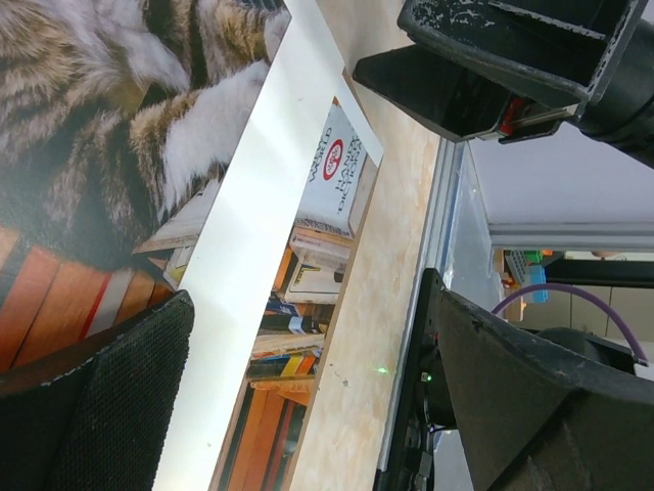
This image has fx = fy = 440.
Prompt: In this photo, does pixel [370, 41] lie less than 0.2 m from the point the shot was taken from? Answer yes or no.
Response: No.

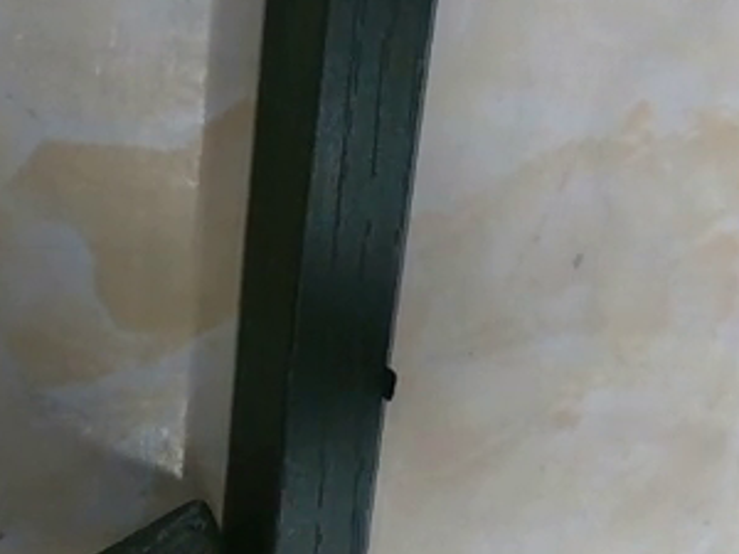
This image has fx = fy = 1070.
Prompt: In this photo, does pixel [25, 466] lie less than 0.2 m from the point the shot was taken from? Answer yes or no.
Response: Yes.

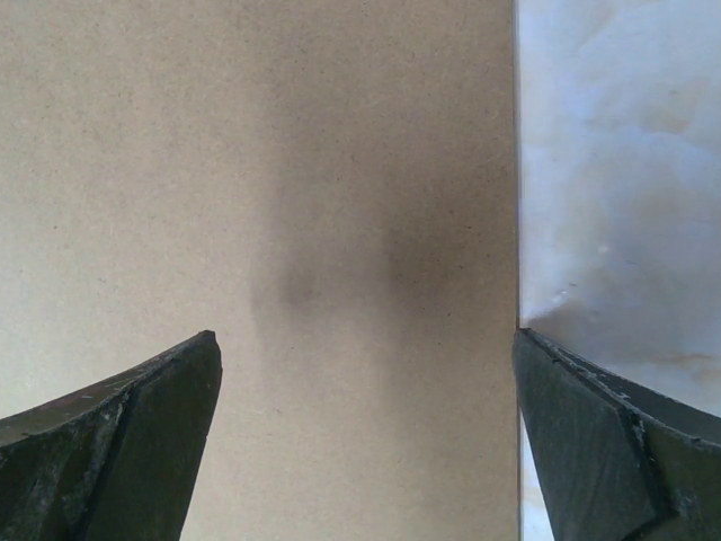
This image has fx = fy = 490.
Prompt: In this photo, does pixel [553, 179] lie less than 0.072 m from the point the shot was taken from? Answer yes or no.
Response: No.

